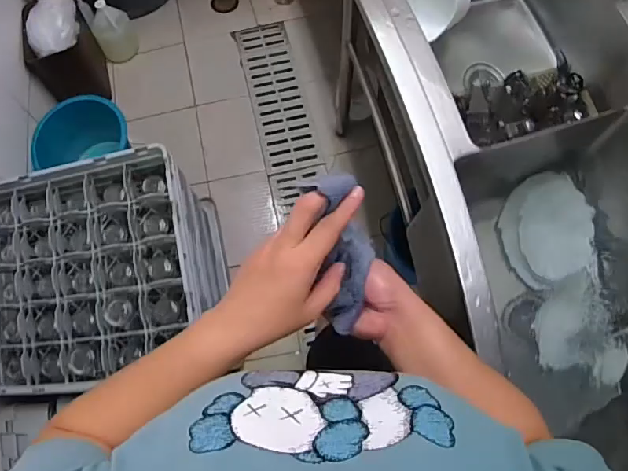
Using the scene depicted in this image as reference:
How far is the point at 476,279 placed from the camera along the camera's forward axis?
0.622 m

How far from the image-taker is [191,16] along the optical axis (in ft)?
5.813

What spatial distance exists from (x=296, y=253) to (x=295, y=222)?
0.092 feet

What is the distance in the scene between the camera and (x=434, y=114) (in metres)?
0.696

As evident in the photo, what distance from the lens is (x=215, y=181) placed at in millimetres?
1598

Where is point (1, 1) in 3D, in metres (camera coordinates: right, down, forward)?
(-0.948, -0.720, 1.141)

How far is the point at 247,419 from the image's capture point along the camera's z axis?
0.318 m

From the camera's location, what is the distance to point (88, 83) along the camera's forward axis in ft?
5.030

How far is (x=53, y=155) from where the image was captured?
1.332m

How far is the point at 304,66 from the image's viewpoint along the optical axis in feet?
5.692

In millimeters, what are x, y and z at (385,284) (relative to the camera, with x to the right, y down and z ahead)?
(74, 50, 493)

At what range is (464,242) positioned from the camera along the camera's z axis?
0.633m

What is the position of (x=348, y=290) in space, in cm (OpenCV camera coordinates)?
(3.7, 5.6, 49.4)
